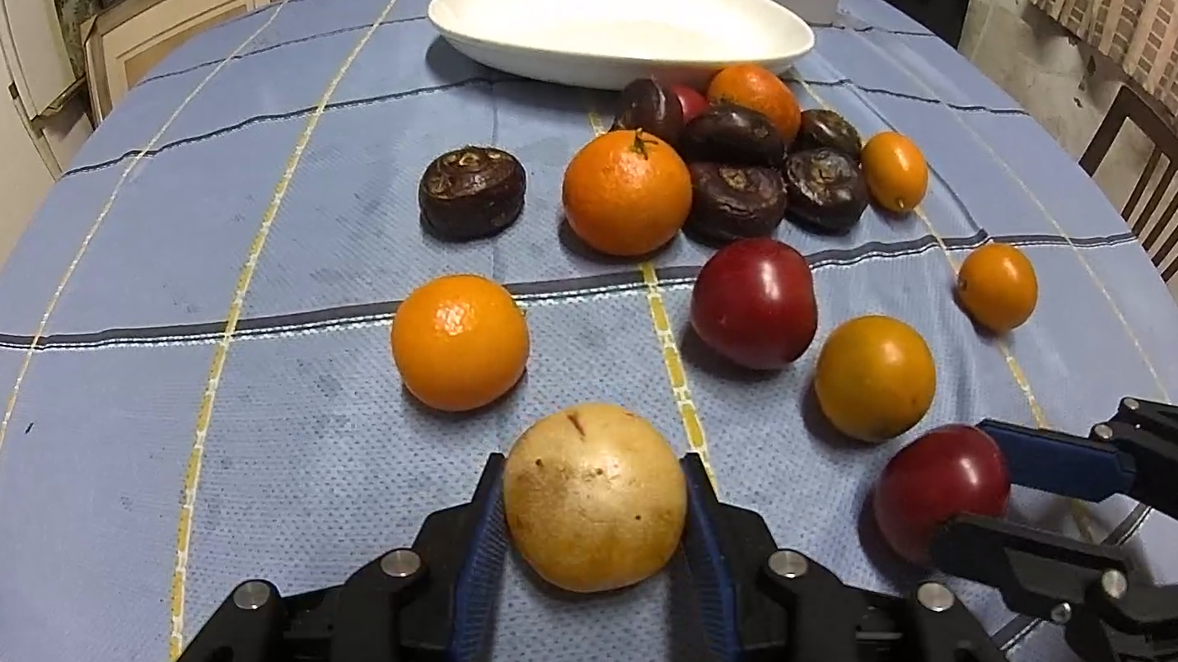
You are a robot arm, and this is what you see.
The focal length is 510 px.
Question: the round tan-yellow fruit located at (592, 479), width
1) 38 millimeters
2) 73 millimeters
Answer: 1)

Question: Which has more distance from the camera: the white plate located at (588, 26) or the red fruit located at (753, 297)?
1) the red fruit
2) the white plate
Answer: 2)

